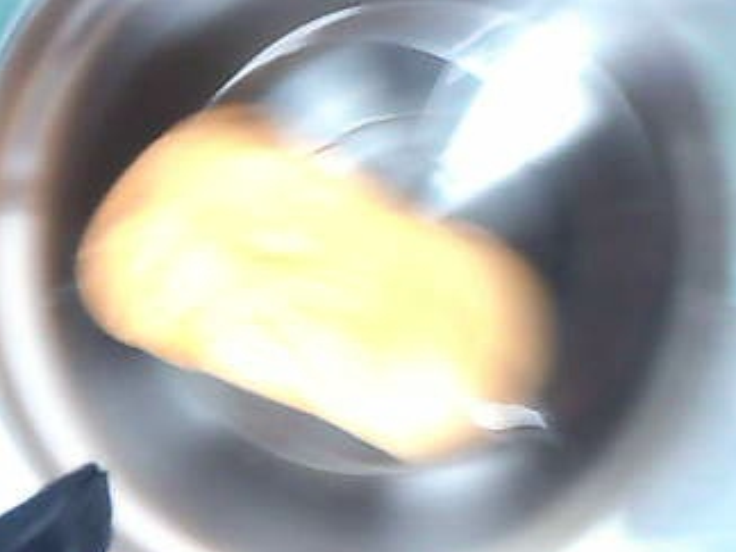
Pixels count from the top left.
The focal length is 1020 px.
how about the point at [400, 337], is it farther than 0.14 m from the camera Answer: Yes
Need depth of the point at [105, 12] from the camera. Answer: 0.192 m.
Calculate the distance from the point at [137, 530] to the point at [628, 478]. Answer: Just about 0.095 m.
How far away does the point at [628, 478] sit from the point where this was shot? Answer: I'd say 0.196 m.
